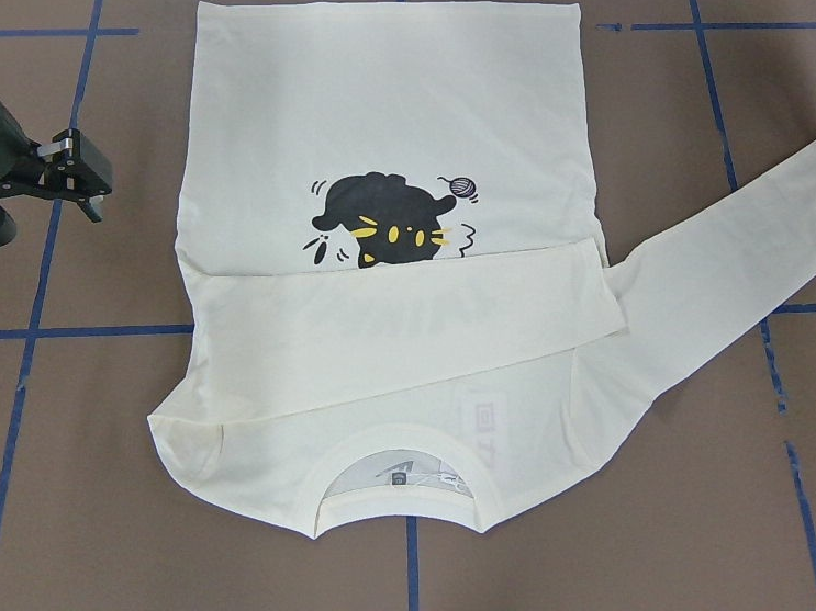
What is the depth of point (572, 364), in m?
0.816
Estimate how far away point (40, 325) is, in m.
0.814
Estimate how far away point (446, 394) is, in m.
0.802
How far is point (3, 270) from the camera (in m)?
0.842
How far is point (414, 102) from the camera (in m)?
0.951
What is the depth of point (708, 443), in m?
0.795
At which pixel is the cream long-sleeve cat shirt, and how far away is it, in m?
(402, 286), 0.841 m
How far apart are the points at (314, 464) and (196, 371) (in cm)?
15.7
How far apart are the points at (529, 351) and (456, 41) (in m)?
0.424
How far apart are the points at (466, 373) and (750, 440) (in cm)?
30.7
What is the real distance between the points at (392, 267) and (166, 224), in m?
0.267
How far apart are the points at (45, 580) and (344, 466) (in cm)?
29.3
